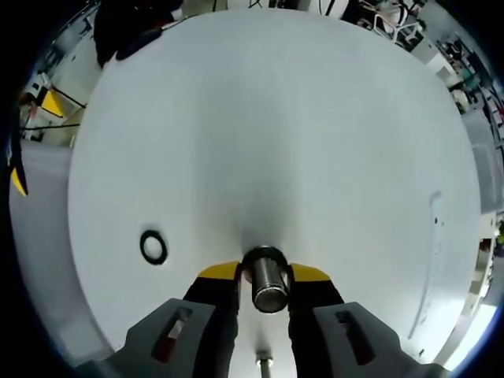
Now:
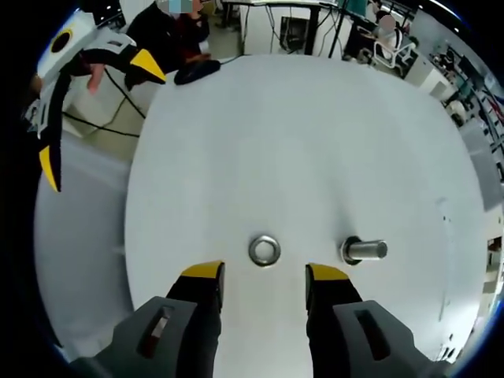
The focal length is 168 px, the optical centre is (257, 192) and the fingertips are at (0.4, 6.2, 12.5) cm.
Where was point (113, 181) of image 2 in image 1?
[61, 172]
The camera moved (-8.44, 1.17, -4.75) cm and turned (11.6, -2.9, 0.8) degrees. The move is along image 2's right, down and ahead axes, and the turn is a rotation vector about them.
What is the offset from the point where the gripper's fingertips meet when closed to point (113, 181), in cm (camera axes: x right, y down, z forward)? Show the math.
In image 1: (61, 172)
Lens distortion: too large to triangulate
Depth ≈ 20.2 cm
Right of the camera ≈ -24.0 cm
Down from the camera ≈ -1.8 cm
From the fingertips = (right, down, depth) - fingertips = (-24.0, -1.8, 20.2) - (0.4, 6.2, 12.5) = (-24.4, -8.0, 7.7) cm
Between the fingers? no
